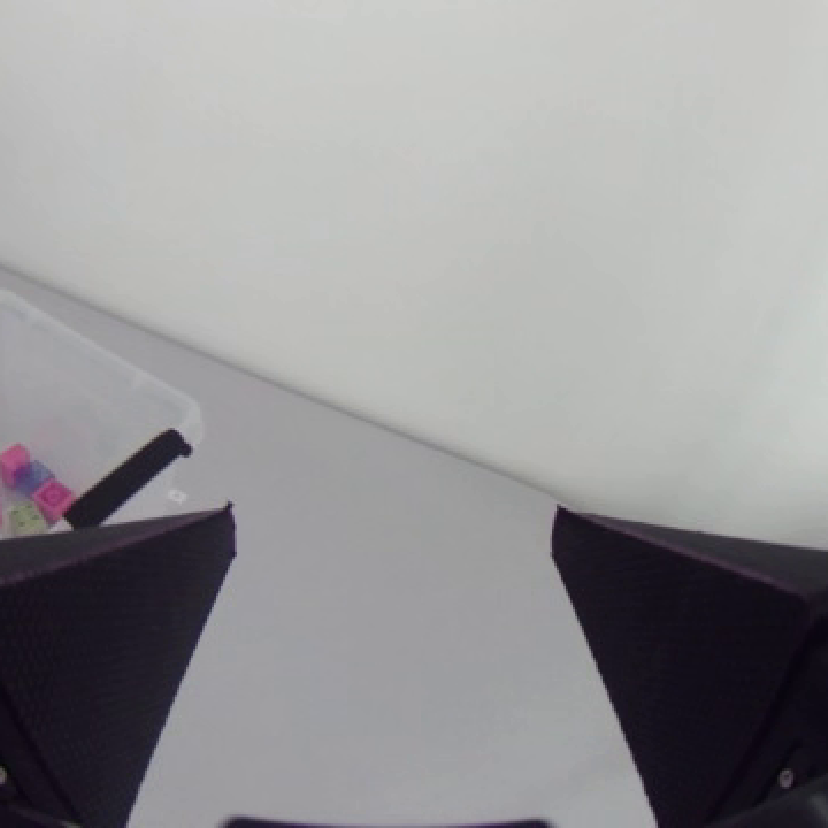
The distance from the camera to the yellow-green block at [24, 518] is 38.7 cm.
